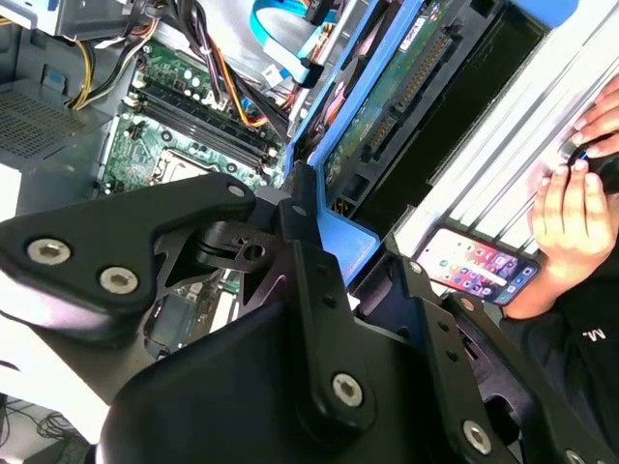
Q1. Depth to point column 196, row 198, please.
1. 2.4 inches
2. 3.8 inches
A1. 2.

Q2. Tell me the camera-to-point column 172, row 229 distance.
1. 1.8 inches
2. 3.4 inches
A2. 2.

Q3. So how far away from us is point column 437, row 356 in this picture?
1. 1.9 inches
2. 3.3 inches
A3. 2.

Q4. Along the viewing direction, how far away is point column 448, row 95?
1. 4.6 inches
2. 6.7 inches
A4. 1.

